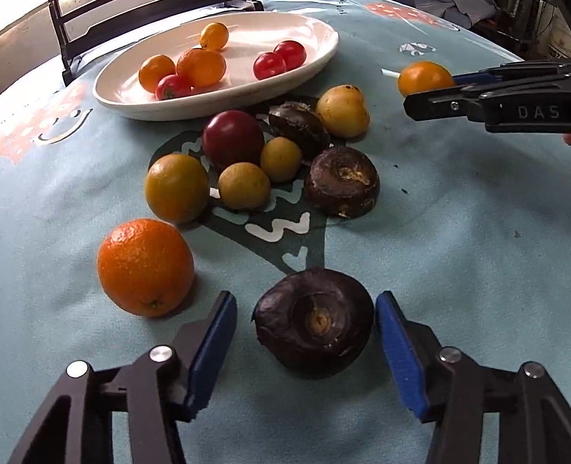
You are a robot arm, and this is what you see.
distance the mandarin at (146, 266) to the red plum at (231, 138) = 9.2 centimeters
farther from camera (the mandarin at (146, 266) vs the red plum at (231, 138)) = the red plum
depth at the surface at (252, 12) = 32.5 centimeters
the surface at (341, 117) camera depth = 18.7 centimeters
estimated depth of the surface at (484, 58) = 29.5 centimeters
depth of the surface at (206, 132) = 17.0 centimeters
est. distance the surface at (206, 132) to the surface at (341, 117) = 8.8 centimeters
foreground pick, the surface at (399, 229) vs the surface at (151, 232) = the surface at (151, 232)
